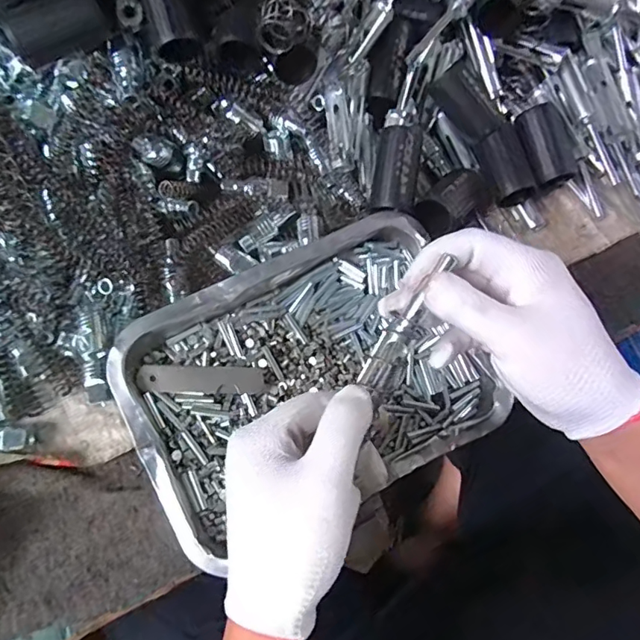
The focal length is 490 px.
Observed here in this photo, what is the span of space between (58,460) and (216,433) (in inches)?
4.51

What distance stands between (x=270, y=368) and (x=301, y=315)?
47 mm

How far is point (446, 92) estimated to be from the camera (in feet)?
1.29

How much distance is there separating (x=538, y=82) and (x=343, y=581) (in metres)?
0.51

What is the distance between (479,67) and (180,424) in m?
0.38

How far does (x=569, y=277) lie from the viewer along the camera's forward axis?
0.27m

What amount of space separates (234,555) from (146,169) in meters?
0.28

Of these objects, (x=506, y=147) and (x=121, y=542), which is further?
(x=506, y=147)

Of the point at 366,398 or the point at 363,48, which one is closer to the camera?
the point at 366,398

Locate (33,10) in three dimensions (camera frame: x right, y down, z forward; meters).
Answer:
(-0.183, -0.198, 0.311)

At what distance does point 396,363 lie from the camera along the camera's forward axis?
367mm

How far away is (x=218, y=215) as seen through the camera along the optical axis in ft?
1.26

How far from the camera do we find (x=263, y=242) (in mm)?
380

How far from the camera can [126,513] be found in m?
0.34

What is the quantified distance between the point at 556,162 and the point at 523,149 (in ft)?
0.09

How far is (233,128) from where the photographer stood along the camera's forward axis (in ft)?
1.23

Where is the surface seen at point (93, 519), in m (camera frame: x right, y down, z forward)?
(-0.159, 0.141, 0.343)

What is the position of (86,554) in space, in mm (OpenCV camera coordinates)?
(-160, 161, 335)

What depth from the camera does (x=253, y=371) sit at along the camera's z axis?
0.36m

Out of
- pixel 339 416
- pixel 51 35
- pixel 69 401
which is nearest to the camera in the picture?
pixel 339 416

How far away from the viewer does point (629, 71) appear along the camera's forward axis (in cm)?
40.2

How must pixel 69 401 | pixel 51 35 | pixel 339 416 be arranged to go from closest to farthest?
pixel 339 416
pixel 51 35
pixel 69 401

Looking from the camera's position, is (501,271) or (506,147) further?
(506,147)
